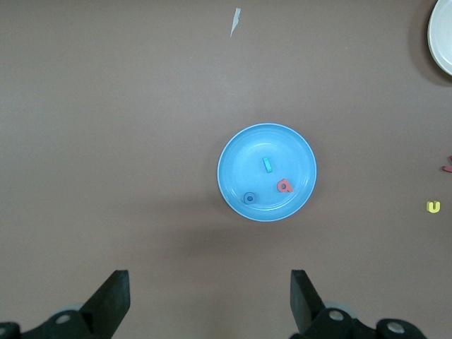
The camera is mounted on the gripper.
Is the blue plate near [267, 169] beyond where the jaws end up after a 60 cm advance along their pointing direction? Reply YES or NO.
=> NO
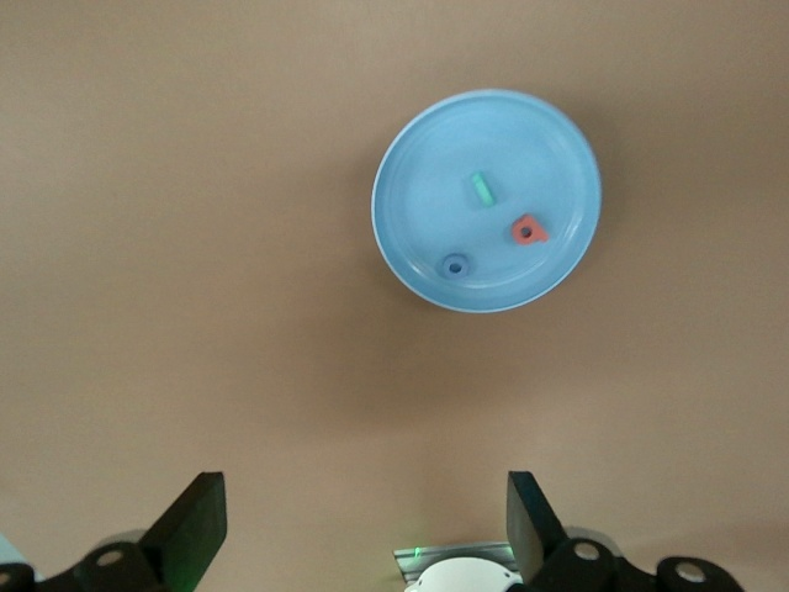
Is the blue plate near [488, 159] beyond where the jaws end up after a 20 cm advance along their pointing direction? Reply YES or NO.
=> YES
